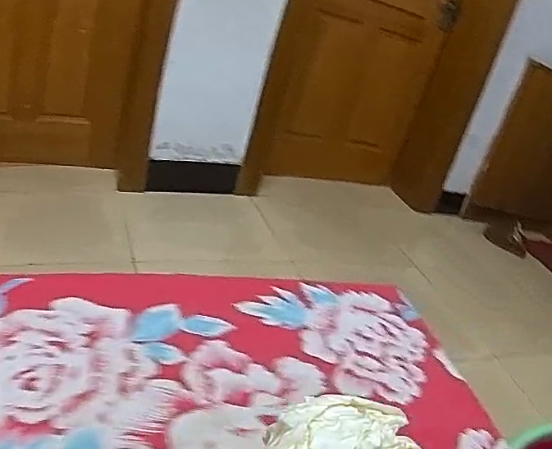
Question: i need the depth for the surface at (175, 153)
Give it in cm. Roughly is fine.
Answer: ~183 centimeters

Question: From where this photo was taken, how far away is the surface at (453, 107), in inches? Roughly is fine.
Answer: ~85 inches

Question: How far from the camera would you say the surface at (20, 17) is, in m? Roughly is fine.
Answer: ~1.61 meters

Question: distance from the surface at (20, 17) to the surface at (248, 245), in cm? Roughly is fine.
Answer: ~124 centimeters

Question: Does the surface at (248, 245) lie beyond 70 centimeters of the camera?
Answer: yes

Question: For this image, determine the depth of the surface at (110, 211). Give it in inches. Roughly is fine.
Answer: ~65 inches

